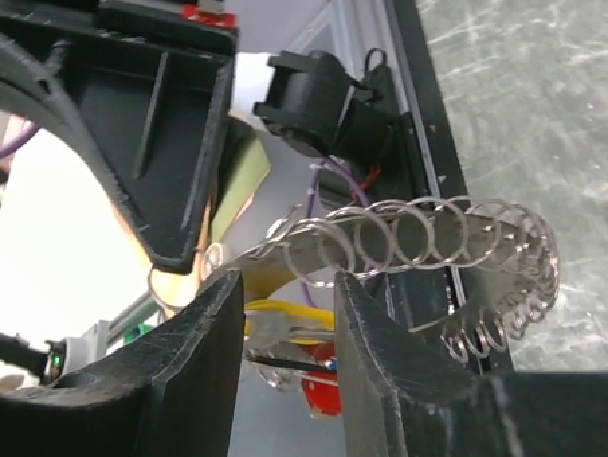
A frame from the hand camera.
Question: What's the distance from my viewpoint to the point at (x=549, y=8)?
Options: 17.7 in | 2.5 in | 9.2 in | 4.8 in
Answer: 17.7 in

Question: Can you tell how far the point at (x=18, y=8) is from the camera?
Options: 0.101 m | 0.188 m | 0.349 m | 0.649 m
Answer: 0.188 m

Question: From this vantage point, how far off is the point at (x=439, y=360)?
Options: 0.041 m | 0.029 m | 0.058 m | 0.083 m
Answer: 0.083 m

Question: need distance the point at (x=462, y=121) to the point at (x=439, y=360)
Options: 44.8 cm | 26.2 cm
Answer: 44.8 cm

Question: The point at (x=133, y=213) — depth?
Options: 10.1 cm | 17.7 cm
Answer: 17.7 cm

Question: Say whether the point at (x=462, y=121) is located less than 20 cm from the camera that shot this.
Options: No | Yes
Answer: No

